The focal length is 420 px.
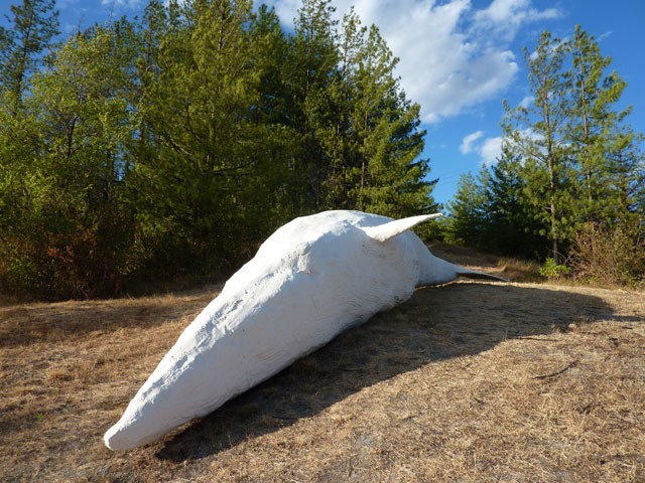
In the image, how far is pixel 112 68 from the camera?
15008 millimetres

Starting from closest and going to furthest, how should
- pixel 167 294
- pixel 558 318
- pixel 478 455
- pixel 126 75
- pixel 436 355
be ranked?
pixel 478 455 < pixel 436 355 < pixel 558 318 < pixel 167 294 < pixel 126 75

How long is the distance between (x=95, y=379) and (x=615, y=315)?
6.64m

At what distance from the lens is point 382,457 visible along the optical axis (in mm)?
2719

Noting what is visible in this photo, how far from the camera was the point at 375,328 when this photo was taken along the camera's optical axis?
5.14 m

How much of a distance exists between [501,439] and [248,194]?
11.7 meters

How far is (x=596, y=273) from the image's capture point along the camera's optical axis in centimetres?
1027

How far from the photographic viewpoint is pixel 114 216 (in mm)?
11766

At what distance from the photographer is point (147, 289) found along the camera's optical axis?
11930 mm

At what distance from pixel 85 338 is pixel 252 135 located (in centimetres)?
895

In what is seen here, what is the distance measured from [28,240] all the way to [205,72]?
23.2ft

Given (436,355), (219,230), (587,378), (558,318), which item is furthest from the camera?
(219,230)

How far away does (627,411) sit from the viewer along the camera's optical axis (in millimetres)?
3086

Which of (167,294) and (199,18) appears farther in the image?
(199,18)

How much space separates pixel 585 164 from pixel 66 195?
61.0ft

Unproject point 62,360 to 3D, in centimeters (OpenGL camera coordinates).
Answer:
(-342, -158, -549)

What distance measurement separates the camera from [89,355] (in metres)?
5.63

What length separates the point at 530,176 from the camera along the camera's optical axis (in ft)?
61.0

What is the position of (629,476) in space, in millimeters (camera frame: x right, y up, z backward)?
(1744, -1338, -2365)

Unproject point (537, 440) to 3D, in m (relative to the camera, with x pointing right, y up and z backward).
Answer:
(1.42, -1.32, -2.76)

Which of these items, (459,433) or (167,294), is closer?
(459,433)

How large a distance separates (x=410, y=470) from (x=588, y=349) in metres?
2.75

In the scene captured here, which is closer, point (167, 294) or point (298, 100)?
point (167, 294)
